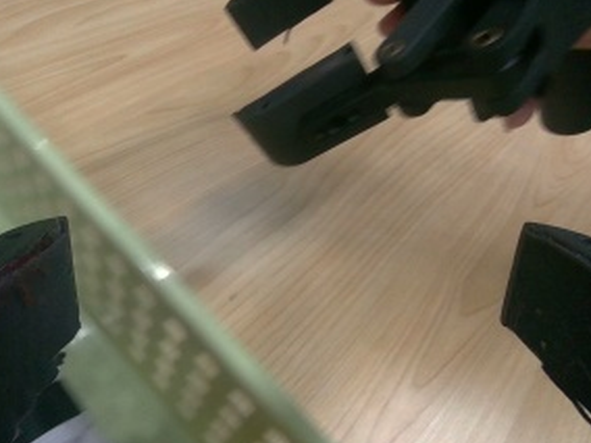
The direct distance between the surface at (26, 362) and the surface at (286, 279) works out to 18.1 centimeters.
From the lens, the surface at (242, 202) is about 26.6 centimeters away.
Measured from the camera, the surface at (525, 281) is 9.0 centimeters away.
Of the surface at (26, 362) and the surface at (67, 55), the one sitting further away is the surface at (67, 55).
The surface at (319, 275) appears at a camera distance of 25.2 centimeters.
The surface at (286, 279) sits 24.4 centimeters from the camera.
